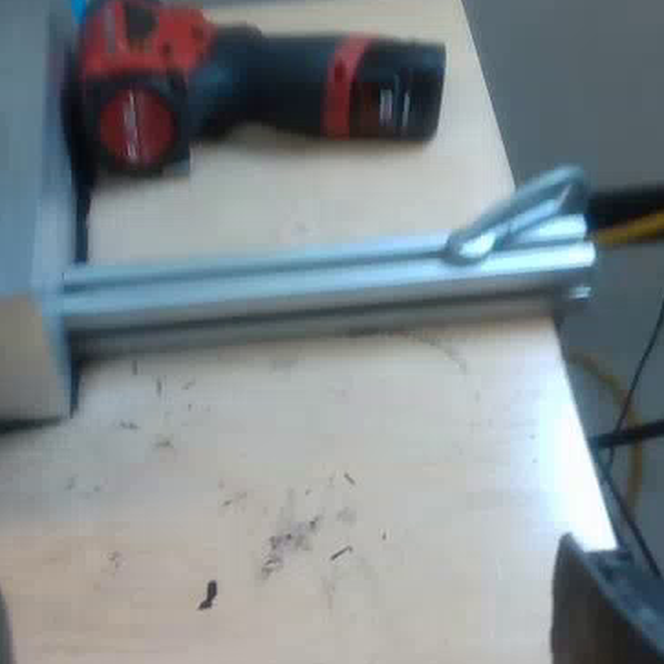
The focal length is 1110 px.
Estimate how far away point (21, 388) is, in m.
0.479
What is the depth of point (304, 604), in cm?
43.7
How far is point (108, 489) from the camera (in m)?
0.475
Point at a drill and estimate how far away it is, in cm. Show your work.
Pixel: (247, 83)
Edge pixels: (70, 75), (437, 115)
Size in pixels = sqrt((437 - 70)**2 + (115 - 75)**2) = 369 px
Actual size ~ 18.7 cm
Depth = focal length * actual size / size in pixels = 1110 * 18.7 / 369 = 56.3 cm
